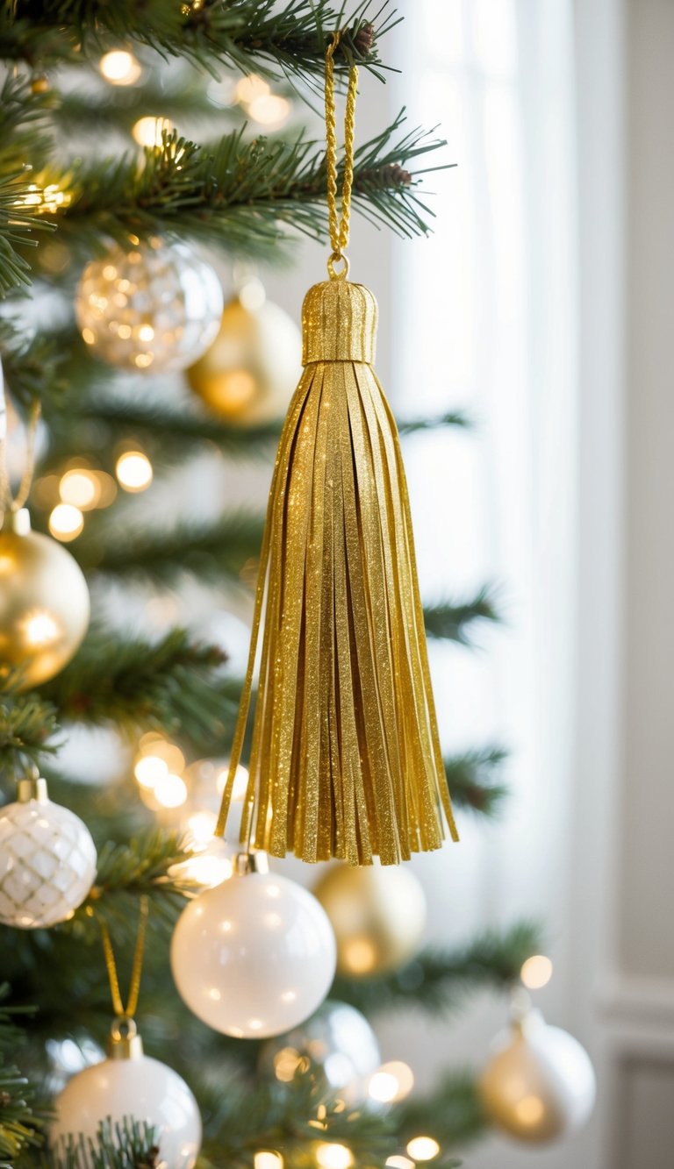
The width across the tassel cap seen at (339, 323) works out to 22 mm.
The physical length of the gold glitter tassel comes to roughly 240 mm.
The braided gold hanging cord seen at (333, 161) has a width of 8 mm.
